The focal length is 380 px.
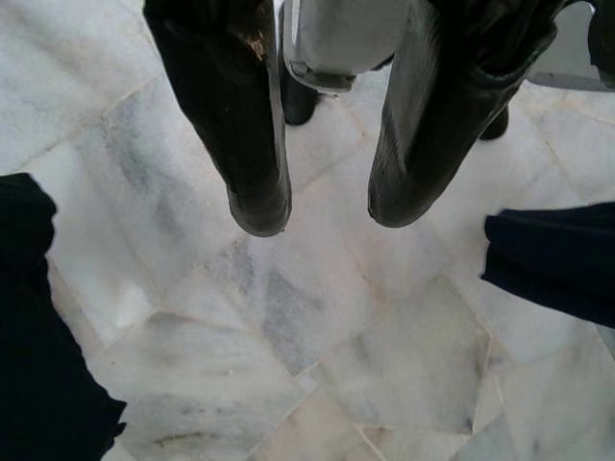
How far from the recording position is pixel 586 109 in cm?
67.6

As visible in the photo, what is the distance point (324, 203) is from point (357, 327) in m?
0.233

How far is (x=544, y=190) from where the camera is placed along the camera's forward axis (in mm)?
687

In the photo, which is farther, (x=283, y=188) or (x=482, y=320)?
(x=482, y=320)

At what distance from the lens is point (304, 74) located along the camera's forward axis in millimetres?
323

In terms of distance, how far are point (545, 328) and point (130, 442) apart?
805 mm

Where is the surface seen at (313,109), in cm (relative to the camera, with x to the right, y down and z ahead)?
(1.0, -20.7, 61.4)

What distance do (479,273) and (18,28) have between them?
85.1 cm

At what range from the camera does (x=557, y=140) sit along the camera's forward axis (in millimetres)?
678

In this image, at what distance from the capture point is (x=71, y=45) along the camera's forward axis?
1.900 feet

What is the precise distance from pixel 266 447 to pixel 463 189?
59.1cm

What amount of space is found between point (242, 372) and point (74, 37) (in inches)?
23.84

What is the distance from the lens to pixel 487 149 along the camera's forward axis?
26.22 inches

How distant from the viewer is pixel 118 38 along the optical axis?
22.99 inches

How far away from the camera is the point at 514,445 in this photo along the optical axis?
767 millimetres

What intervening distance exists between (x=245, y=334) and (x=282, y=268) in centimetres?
13.4

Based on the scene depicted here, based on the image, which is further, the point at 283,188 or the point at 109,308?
the point at 109,308

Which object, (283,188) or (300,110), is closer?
(283,188)

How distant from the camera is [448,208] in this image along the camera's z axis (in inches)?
26.49

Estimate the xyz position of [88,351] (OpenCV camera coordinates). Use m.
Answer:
(-0.371, 0.194, 0.640)

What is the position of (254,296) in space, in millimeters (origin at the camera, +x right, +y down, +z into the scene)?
(-92, 103, 660)
